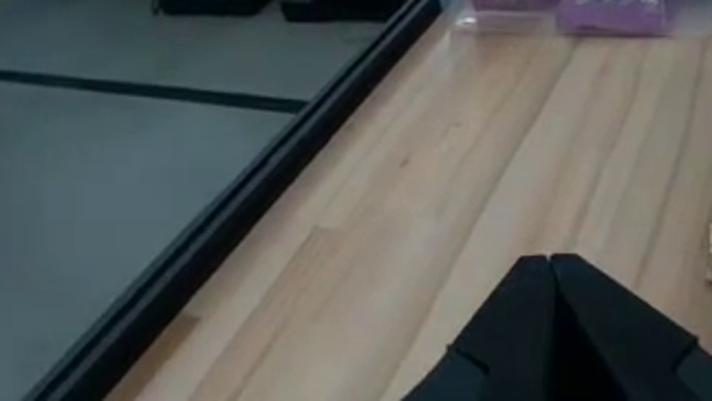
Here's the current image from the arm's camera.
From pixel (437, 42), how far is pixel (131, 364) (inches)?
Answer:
about 12.6 in
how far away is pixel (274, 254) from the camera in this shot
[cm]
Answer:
about 41.4 cm
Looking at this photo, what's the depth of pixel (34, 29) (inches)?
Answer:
about 135.4 in
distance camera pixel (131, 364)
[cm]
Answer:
about 38.0 cm
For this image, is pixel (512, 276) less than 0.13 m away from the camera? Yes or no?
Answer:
yes
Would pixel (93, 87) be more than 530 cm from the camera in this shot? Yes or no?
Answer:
no
